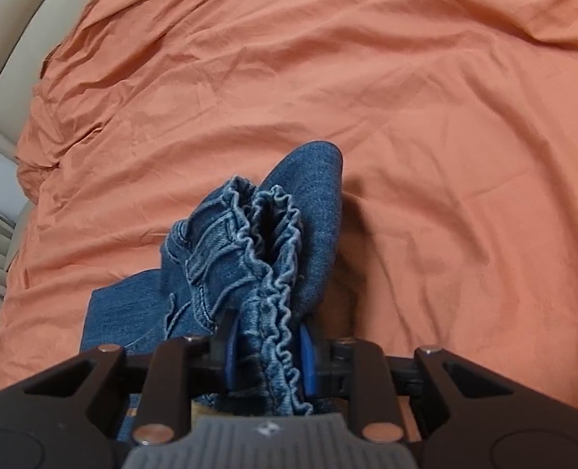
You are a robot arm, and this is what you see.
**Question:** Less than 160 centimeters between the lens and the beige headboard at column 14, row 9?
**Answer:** Yes

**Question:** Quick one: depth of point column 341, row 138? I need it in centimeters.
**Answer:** 27.7 centimeters

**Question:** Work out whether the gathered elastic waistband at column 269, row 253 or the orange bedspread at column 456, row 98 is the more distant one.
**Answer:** The orange bedspread

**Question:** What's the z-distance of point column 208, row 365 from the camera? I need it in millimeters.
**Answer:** 93 millimeters

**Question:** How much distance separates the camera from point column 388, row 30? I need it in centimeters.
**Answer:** 27.9 centimeters

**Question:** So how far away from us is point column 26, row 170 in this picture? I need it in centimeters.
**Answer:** 98.8 centimeters

